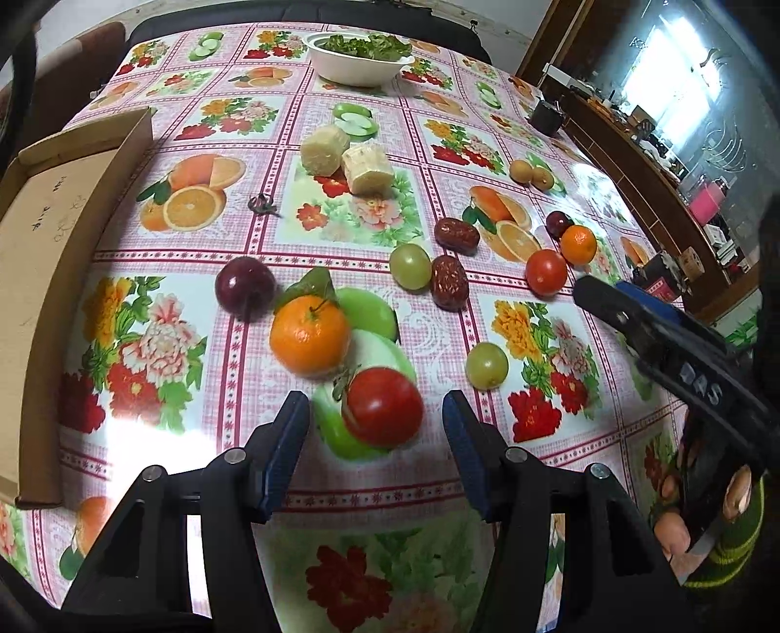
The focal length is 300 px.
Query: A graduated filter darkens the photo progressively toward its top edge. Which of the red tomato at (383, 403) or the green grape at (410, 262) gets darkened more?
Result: The green grape
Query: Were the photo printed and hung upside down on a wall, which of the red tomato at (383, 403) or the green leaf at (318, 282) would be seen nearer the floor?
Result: The green leaf
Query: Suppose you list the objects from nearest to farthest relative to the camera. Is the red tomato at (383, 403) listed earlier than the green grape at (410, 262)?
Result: Yes
